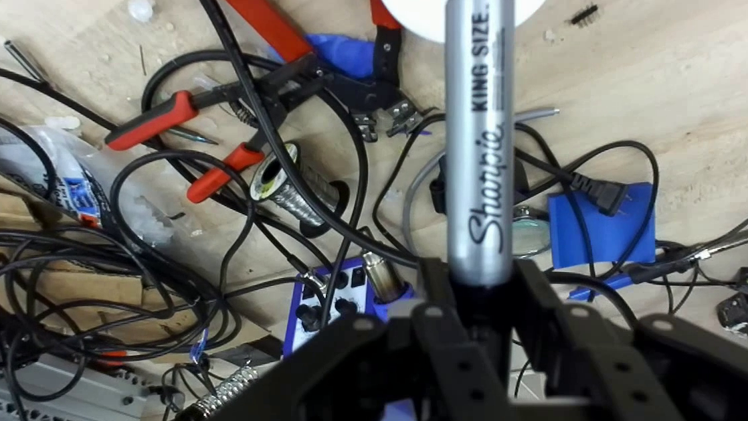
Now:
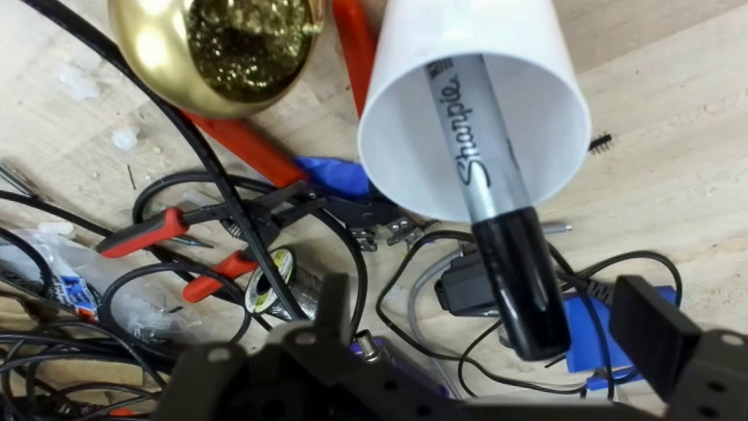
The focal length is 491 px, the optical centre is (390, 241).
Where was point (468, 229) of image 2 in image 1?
hidden
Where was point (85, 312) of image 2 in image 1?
[88, 218]
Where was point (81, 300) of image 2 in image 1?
[85, 204]
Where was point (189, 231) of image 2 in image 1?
[196, 122]
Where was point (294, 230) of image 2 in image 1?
[298, 122]
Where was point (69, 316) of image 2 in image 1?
[72, 221]
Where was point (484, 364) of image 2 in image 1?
hidden
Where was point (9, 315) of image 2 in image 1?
[13, 217]
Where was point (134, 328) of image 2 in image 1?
[136, 234]
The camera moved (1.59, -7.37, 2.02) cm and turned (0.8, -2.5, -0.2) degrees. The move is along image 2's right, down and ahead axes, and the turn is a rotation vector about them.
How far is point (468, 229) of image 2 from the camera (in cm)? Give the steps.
Match in image 1: hidden, so can't triangulate
Estimated depth ≈ 31.9 cm
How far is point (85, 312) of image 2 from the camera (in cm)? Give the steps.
Match in image 1: (88, 218)
Lens distortion: small
Corrected for the turn = (88, 218) rotated by (-0.8, 2.5, 0.2) degrees = (117, 224)
Disparity in y = 224 - 312 = -88 px
Pixels from centre = 224 - 241 = -17 px
Depth = (focal length * move down - pixels from centre * move ahead) / disparity = (491 * (-7.37) - (-17) * 2.02) / (-88) = (-3618.67 - (-34.34)) / (-88) = -3584.33 / (-88) = 40.7 cm
